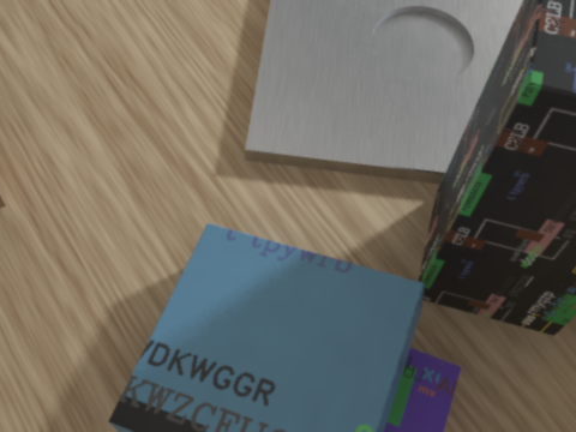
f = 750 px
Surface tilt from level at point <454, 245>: 90 degrees
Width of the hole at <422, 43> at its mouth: 4.8 cm
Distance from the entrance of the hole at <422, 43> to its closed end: 0.4 cm
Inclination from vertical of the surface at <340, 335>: 80 degrees
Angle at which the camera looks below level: 61 degrees
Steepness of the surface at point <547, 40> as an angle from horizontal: 0 degrees
